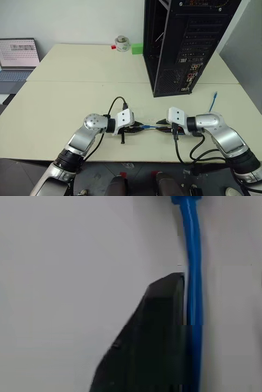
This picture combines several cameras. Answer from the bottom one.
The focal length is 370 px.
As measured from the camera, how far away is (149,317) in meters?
0.075

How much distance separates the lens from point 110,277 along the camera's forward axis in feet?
0.474

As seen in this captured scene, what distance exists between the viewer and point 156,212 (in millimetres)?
153

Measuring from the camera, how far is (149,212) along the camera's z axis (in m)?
0.153

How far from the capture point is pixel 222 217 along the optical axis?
15.0cm

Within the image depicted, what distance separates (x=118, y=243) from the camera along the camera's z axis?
0.490 feet

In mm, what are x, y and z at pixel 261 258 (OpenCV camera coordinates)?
(53, -14, 143)

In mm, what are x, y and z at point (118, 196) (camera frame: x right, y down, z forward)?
(-5, -42, 157)

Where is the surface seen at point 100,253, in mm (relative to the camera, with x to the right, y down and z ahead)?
(-12, -16, 148)

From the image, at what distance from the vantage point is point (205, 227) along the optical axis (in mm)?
149

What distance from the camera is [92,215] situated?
6.09 inches

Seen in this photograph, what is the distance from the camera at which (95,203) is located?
0.514ft
